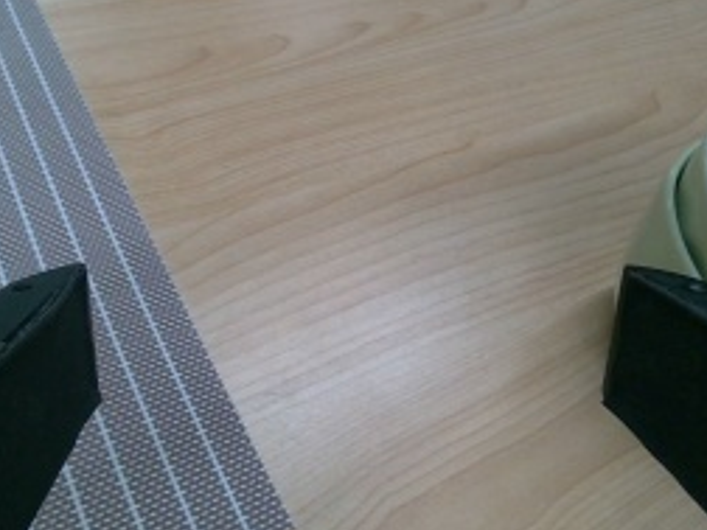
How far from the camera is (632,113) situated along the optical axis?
0.34 m

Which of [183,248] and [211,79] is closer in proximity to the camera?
[183,248]

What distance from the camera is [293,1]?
1.054ft

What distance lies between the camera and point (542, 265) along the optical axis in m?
0.26

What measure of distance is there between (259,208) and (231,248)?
0.073 feet

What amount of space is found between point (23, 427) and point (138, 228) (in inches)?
6.07

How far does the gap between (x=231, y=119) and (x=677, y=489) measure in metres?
0.21

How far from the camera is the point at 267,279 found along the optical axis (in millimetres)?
216

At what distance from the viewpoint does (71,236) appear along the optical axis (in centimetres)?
20.4

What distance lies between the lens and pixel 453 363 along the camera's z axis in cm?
21.6

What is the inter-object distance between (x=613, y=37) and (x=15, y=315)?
0.39 meters

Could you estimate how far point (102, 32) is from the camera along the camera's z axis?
270mm

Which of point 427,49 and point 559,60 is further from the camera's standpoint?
point 559,60

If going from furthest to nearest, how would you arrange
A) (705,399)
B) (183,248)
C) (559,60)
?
(559,60) → (183,248) → (705,399)

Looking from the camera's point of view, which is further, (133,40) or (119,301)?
(133,40)

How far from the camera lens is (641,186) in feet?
0.99

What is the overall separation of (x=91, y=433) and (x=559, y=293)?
17.9 cm

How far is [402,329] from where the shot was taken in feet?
0.72

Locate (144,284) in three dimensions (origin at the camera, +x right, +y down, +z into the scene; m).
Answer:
(-0.071, 0.007, 0.201)

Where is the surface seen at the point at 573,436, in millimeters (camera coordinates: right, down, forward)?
(73, 57, 212)

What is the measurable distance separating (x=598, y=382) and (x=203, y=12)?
0.24 m

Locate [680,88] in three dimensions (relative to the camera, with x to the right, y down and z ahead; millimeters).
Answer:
(184, -100, 361)

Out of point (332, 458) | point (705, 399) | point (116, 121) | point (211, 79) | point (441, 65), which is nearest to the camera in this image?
point (705, 399)
